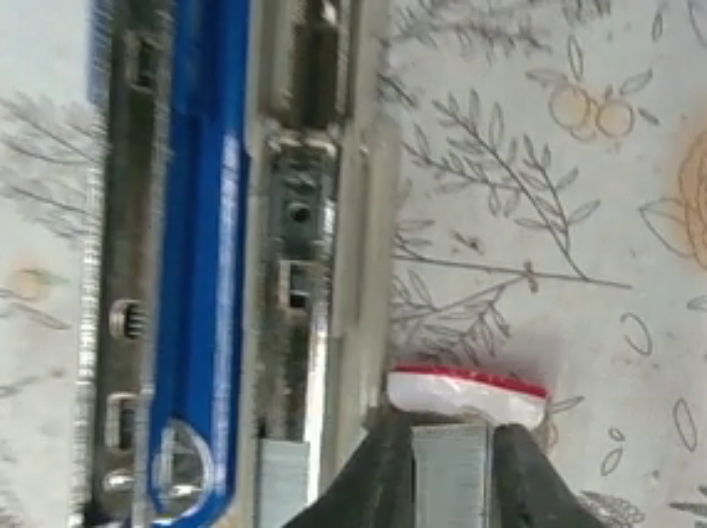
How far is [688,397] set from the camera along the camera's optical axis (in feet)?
0.722

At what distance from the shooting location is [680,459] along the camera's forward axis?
222 mm

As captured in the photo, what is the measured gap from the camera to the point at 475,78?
22.2cm

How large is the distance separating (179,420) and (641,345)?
11.1cm

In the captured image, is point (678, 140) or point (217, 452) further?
point (217, 452)

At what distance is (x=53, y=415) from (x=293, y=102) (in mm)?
109

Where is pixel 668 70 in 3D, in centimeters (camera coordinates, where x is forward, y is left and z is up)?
(21.2, -7.0, 4.3)

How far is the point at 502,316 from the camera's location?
22.7 cm

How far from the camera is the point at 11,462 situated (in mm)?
260

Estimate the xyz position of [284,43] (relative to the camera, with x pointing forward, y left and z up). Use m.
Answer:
(0.205, 0.014, 0.045)

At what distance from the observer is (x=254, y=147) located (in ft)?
0.677

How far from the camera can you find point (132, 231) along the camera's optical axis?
215mm

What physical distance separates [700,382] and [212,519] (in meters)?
0.124

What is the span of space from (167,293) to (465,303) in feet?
0.222

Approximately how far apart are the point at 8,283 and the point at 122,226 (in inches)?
2.17

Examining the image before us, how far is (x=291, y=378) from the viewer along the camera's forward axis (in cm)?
21.2

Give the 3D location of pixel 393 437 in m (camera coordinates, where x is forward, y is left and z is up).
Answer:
(0.131, -0.006, -0.024)

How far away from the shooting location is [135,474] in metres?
0.221

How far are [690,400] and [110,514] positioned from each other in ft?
0.443

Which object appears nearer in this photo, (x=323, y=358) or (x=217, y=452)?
(x=323, y=358)
